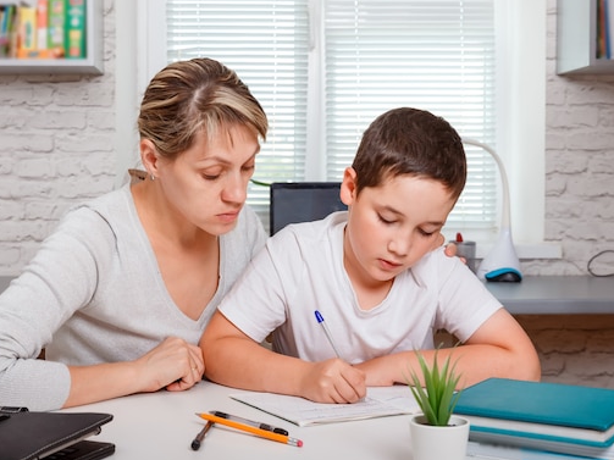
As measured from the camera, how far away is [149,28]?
3247mm

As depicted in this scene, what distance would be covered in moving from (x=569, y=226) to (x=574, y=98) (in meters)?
0.47

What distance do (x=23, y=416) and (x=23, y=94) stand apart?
89.9 inches

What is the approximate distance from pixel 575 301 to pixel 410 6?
137cm

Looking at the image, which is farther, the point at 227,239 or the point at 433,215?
the point at 227,239

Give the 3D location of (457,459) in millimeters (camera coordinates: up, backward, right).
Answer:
(-248, -961, 162)

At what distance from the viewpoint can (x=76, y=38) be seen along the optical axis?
2.92 m

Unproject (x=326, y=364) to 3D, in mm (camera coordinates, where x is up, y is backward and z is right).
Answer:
(-201, -1329, 29)

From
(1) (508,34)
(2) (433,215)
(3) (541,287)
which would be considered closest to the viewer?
(2) (433,215)

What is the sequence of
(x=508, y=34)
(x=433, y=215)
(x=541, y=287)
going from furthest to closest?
(x=508, y=34), (x=541, y=287), (x=433, y=215)

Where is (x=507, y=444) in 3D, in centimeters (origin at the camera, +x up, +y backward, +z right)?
(-25, -105, 24)

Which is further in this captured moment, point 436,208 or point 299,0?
point 299,0

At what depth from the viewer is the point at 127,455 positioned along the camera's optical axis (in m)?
1.05

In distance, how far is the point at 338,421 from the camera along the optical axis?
3.97ft

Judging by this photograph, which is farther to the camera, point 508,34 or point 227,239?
point 508,34

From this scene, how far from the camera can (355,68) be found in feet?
10.9

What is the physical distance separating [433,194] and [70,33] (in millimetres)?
1883

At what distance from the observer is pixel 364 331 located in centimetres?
158

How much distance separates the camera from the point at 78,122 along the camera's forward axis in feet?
10.3

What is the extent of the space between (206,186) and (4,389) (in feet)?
1.58

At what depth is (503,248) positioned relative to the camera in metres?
2.98

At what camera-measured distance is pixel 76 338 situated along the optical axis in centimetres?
168

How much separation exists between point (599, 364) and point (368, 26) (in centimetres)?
155
